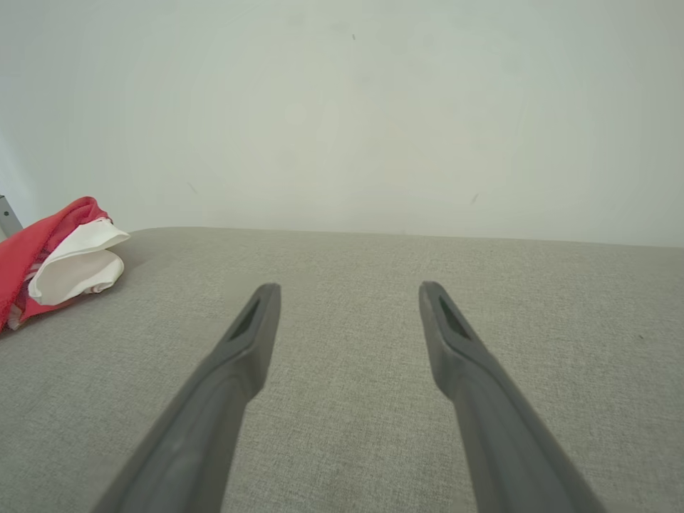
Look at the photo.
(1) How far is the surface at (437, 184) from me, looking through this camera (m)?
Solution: approx. 0.555 m
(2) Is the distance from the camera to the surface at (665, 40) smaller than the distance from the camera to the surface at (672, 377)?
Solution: no
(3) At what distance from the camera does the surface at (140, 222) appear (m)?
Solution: approx. 0.846 m
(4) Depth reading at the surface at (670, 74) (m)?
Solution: approx. 0.385 m
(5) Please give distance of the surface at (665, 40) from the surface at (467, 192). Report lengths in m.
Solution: approx. 0.294 m
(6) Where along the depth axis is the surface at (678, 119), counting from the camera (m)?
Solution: approx. 0.402 m
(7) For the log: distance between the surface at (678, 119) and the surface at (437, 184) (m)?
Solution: approx. 0.318 m
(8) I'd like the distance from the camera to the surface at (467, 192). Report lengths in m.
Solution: approx. 0.543 m
